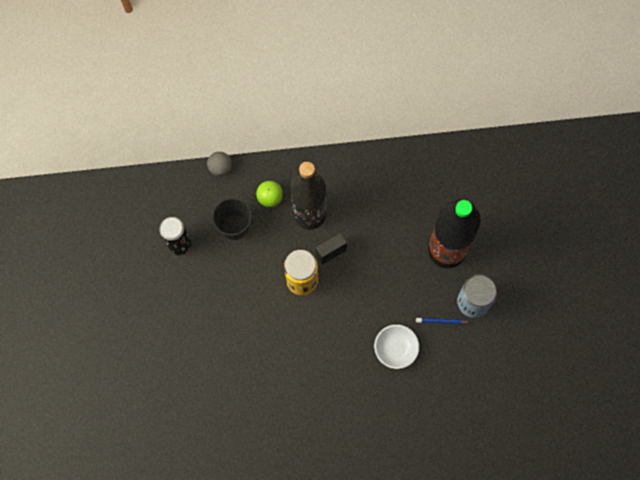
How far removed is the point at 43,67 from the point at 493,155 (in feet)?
5.580

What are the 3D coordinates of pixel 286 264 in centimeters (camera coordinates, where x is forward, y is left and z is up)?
(219.6, 7.2, -5.2)

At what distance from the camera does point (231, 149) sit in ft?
10.894

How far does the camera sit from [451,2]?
346.2 centimetres

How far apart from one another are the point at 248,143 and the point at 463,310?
1270mm

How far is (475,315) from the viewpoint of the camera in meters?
2.275

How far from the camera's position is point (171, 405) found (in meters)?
2.255

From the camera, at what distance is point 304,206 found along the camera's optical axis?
2203mm

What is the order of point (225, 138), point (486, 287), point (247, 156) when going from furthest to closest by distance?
point (225, 138) → point (247, 156) → point (486, 287)

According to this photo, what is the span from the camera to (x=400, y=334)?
2.287 m

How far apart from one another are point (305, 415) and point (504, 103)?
152.5cm

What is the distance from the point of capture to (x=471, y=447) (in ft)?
7.291

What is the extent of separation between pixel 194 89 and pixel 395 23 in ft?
2.321

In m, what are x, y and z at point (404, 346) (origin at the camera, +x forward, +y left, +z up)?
(2.282, -0.188, -0.237)

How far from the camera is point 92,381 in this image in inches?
89.42

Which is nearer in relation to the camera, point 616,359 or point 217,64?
point 616,359

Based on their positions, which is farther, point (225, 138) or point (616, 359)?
point (225, 138)
